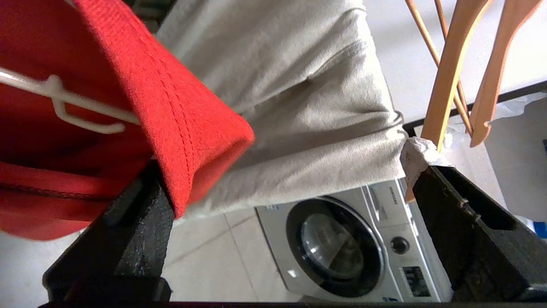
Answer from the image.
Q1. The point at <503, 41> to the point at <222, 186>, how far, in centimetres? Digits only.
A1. 43.7

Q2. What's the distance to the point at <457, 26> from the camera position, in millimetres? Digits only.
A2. 226

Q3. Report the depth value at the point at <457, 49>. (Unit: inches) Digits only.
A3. 8.8

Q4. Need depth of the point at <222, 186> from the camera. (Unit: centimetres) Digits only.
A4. 44.3

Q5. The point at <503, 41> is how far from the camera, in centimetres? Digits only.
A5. 34.9

